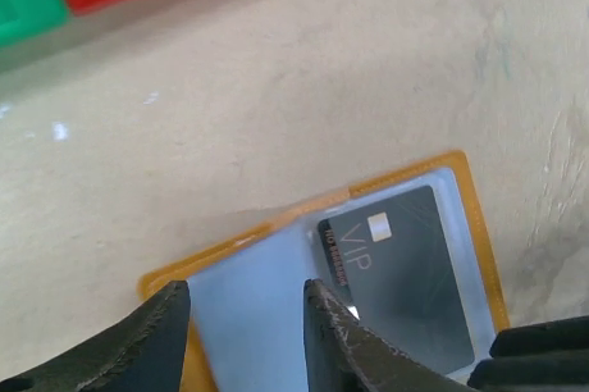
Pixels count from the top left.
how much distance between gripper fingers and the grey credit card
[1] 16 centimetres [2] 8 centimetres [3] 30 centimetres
2
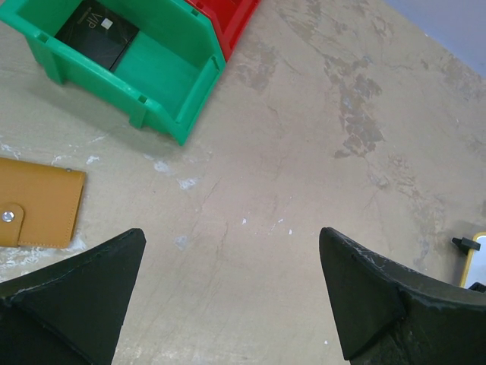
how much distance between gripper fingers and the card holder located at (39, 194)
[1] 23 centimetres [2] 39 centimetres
1
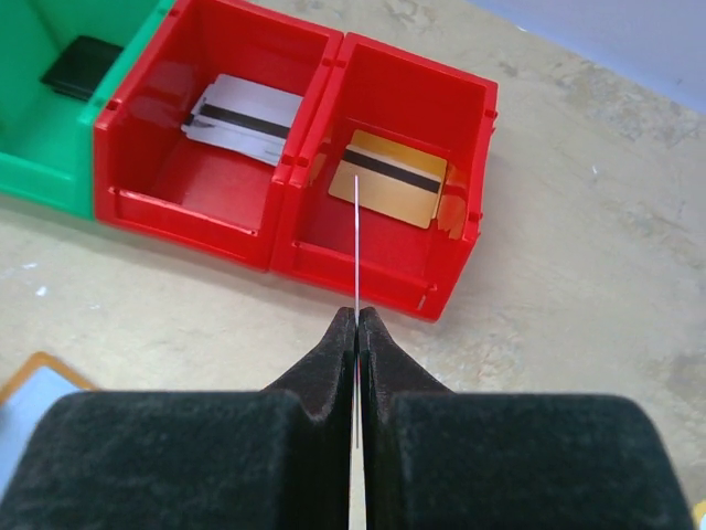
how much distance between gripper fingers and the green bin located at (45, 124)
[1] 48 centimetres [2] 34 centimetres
2
